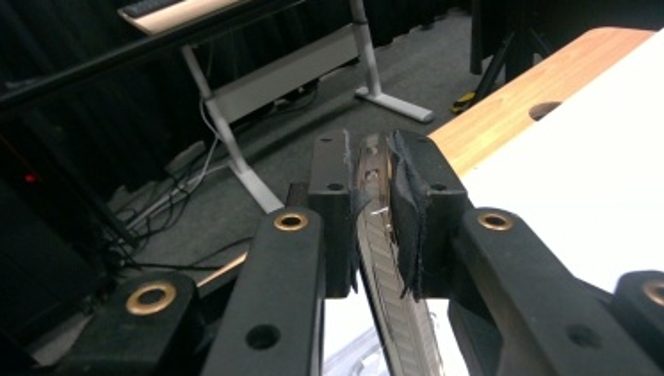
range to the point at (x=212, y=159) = 189 centimetres
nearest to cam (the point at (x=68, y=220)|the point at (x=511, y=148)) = the point at (x=511, y=148)
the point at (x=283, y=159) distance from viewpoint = 171 centimetres
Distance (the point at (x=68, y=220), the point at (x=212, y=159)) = 73 centimetres
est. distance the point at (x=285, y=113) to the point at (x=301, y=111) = 9 centimetres
